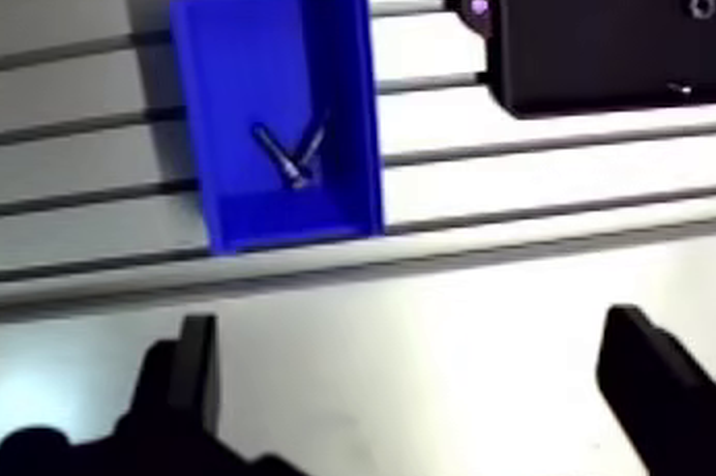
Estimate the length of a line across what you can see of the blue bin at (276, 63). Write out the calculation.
True span ≈ 10.1 cm
Edges: (189, 124), (373, 100)
Span in pixels = √((373 − 189)² + (124 − 100)²) = 186 px
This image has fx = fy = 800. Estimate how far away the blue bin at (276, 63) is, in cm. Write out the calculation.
Depth = focal length × true span / span in pixels = 800 × 10.1 / 186 = 43.4 cm
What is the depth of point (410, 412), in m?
0.591
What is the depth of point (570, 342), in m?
0.570
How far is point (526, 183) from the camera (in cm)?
52.4
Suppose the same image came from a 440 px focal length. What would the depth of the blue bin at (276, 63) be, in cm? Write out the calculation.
Depth = focal length × true span / span in pixels = 440 × 10.1 / 186 = 23.9 cm
